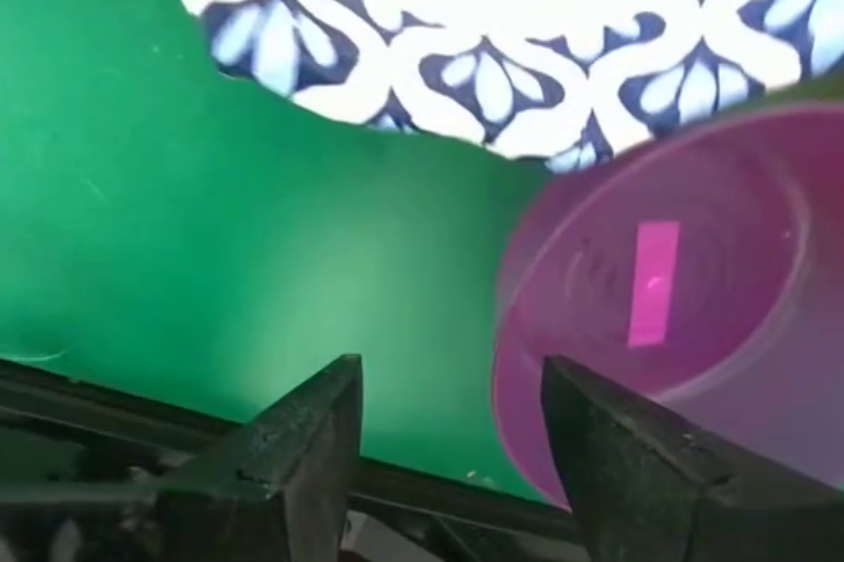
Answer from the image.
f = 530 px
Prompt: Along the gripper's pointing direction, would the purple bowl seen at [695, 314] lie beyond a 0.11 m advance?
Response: no

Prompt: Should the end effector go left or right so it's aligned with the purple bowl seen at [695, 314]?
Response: Right, as far as I can tell.

